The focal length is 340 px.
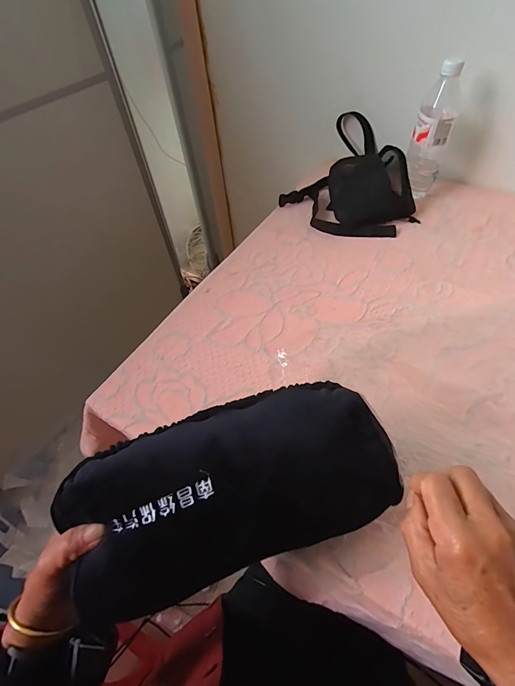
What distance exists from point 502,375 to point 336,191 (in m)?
0.466

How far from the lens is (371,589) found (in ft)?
1.079

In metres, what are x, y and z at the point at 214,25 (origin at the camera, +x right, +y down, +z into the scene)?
(-0.101, -0.752, 0.798)

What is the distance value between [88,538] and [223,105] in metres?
1.049

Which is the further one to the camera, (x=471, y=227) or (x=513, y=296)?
(x=471, y=227)

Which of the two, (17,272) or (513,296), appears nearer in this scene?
(513,296)

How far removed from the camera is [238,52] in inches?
33.02

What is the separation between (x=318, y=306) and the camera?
0.555 m

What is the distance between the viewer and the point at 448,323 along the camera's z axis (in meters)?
0.513

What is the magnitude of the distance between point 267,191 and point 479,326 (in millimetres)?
804

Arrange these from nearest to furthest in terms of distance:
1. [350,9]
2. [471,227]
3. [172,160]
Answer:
[471,227], [350,9], [172,160]

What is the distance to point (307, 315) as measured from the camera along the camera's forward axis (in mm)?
545

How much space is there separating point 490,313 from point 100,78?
1.050 meters

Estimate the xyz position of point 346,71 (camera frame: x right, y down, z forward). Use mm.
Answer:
(219, -670, 832)

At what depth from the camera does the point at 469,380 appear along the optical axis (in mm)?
450

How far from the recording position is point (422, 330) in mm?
510

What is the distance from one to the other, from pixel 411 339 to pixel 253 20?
2.758ft

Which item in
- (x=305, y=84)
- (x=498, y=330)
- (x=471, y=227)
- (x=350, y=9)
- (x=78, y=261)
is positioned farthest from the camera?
(x=78, y=261)

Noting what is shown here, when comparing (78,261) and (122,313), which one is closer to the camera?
(78,261)

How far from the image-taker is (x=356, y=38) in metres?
0.784

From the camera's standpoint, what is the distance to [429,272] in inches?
22.87

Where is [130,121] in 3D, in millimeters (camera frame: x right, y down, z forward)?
(-380, -662, 1005)

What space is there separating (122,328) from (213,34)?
3.041ft
